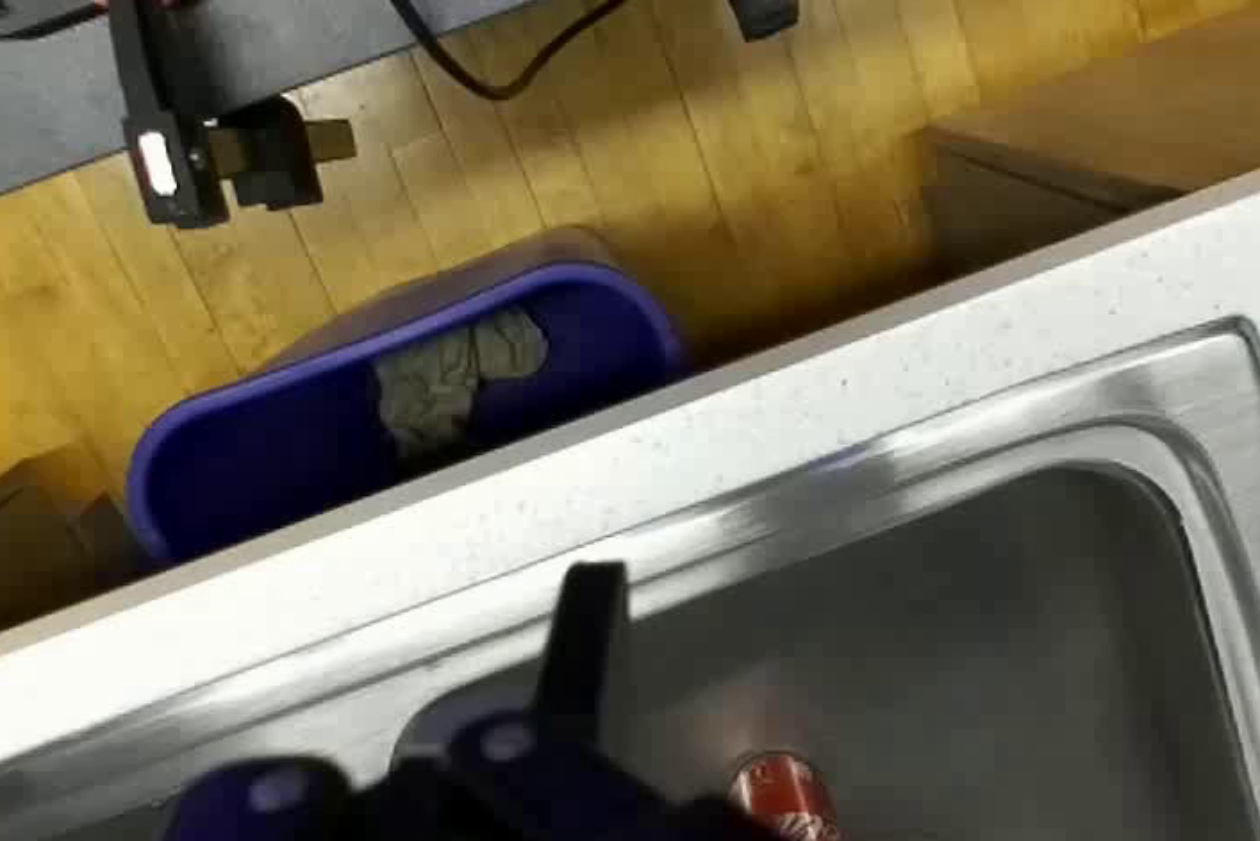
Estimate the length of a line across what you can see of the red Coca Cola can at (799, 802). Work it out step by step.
Actual span ≈ 6.5 cm
Endpoints: (742, 765), (839, 829)
Apparent span = √((839 - 742)² + (829 - 765)²) = 116 px
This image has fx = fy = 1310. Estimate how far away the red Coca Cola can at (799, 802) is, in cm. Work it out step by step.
Depth = focal length · actual span / apparent span = 1310 · 6.5 / 116 = 73.4 cm
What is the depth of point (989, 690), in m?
0.696
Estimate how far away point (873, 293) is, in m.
1.398
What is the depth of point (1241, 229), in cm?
49.1
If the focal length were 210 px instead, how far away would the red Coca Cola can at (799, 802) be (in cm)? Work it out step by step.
Depth = focal length · actual span / apparent span = 210 · 6.5 / 116 = 11.8 cm
